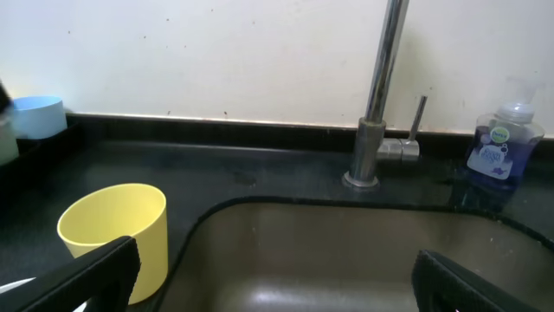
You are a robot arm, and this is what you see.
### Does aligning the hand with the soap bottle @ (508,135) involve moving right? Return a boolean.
true

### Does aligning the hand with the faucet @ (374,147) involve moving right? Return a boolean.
true

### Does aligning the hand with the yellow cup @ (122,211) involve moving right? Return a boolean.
false

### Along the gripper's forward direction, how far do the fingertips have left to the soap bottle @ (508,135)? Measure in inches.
around 11.4 inches

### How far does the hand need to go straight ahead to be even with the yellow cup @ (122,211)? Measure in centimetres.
around 10.9 centimetres

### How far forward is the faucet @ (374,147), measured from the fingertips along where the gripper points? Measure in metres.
around 0.259 metres

